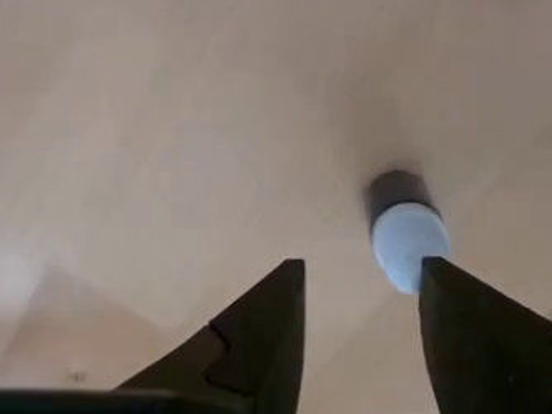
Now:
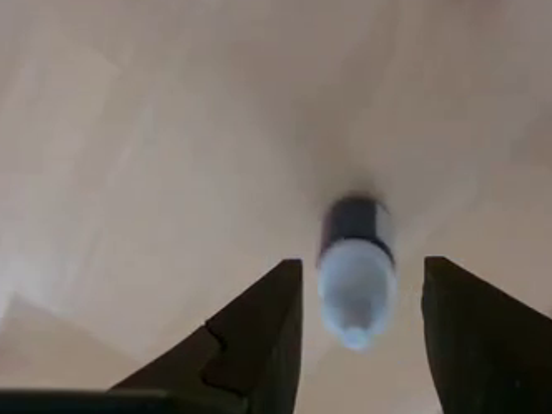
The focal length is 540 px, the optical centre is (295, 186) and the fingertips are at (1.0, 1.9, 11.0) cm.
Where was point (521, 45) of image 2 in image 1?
out of view
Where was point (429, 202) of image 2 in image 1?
[466, 179]
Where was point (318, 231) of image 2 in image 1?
[360, 203]
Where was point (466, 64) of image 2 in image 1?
[502, 45]
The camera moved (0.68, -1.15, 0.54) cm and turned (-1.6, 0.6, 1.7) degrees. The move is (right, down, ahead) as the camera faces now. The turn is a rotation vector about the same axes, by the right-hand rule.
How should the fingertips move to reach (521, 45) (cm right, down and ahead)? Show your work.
Match in image 1: out of view, so can't triangulate
Depth ≈ 12.8 cm
Right of the camera = (x - centre x) × depth / focal length = (521 - 295) × 12.8 / 540 = 5.4 cm
Down from the camera = (y - centre y) × depth / focal length = (45 - 186) × 12.8 / 540 = -3.3 cm
Offset = (right, down, depth) - fingertips = (5.4, -3.3, 12.8) - (1.0, 1.9, 11.0) = (4.4, -5.2, 1.8) cm
Between the fingers? no
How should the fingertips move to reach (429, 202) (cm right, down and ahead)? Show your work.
Match in image 1: (466, 179)
Lens distortion: small
Without the rotation = (466, 179) rotated by (1.6, -0.6, -1.7) degrees = (459, 159)
Parallax in y = 159 - 202 = -43 px
Pixels from centre = 159 - 186 = -27 px
Depth = (focal length × move down - pixels from centre × move ahead) / parallax = (540 × (-1.15) - (-27) × 0.54) / (-43) = (-621 - (-14.58)) / (-43) = -606.42 / (-43) = 14.1 cm
Right of the camera = (x - centre x) × depth / focal length = (429 - 295) × 14.1 / 540 = 3.5 cm
Down from the camera = (y - centre y) × depth / focal length = (202 - 186) × 14.1 / 540 = 0.4 cm
Offset = (right, down, depth) - fingertips = (3.5, 0.4, 14.1) - (1.0, 1.9, 11.0) = (2.5, -1.5, 3.1) cm
Between the fingers? no
